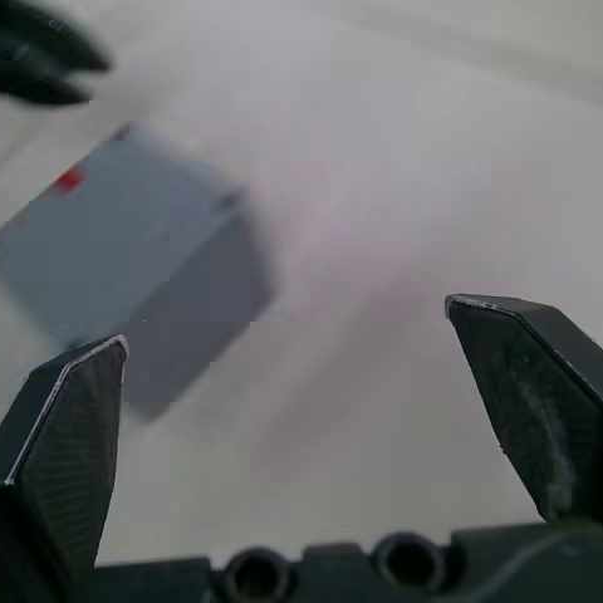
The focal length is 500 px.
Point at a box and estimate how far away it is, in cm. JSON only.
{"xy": [126, 251], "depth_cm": 15.7}
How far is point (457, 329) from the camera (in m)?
0.102
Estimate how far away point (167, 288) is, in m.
0.161
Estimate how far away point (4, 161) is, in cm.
26.6
